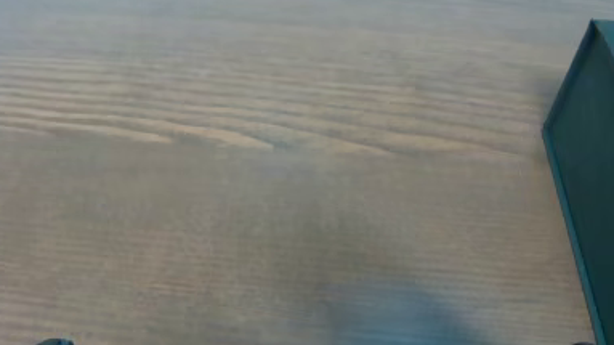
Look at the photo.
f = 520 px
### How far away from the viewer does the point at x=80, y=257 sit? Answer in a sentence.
The z-distance from the camera to the point at x=80, y=257 is 265mm.

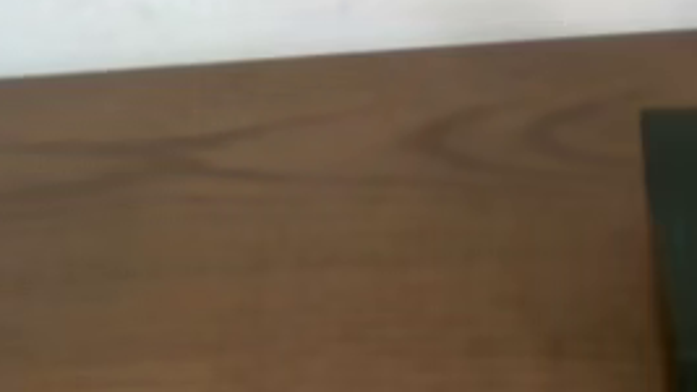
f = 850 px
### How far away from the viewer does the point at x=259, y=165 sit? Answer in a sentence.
The z-distance from the camera to the point at x=259, y=165 is 678mm.

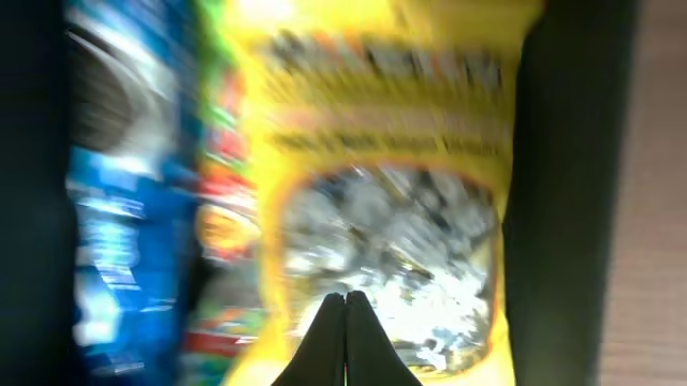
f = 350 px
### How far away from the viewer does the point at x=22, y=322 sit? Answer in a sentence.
The z-distance from the camera to the point at x=22, y=322 is 127mm.

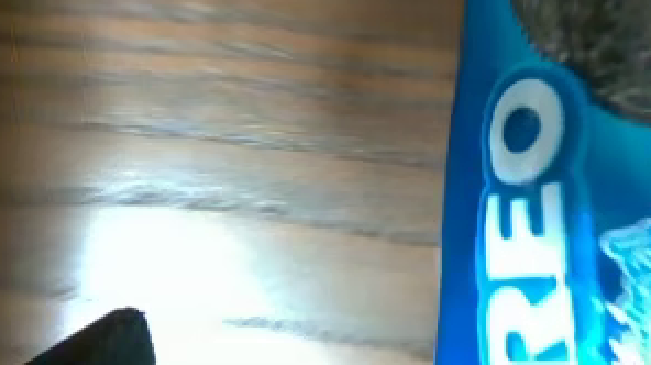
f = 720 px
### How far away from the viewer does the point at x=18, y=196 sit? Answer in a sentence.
The z-distance from the camera to the point at x=18, y=196 is 152mm.

